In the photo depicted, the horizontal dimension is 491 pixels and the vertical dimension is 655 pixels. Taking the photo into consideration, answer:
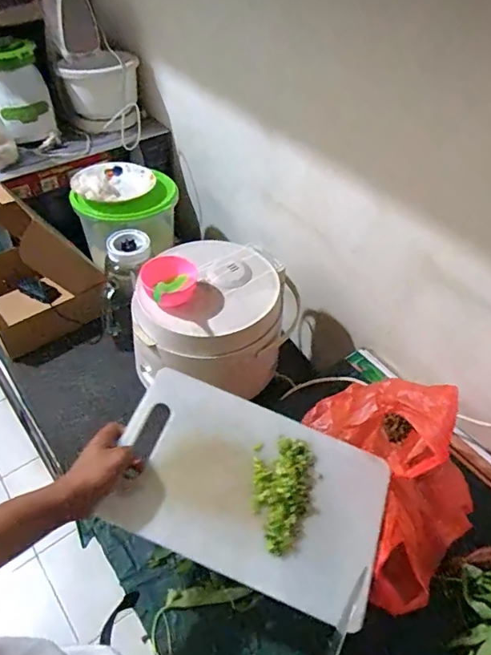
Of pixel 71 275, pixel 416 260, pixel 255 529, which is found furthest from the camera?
pixel 71 275

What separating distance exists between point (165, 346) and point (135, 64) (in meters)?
0.836

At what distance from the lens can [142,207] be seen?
1.120 m

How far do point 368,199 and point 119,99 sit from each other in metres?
0.747

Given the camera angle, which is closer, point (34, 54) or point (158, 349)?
point (158, 349)

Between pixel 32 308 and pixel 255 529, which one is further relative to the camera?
pixel 32 308

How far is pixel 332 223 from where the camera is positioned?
1.092 meters

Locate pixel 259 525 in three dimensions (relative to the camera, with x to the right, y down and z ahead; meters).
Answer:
(0.018, 0.255, 0.634)

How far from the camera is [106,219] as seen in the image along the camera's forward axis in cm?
112.2

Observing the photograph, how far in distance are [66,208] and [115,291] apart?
1.262 feet

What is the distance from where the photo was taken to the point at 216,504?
646 millimetres

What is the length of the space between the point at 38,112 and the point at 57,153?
0.333 ft

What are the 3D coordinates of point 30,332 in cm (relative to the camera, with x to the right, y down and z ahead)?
(-50.1, 1.0, 110.9)

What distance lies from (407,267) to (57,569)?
51.39 inches

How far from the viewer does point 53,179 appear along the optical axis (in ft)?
3.897

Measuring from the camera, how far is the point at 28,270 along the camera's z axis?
120.5 cm

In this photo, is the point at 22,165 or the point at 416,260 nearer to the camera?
the point at 416,260

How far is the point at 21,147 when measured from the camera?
46.71 inches

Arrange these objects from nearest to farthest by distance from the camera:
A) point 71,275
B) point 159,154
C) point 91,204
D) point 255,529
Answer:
point 255,529
point 91,204
point 71,275
point 159,154

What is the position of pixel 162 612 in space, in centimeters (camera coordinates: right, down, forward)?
(-12.2, 41.4, 71.1)

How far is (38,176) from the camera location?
1177 millimetres

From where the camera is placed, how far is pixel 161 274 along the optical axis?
2.872 ft

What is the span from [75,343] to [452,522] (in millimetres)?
850
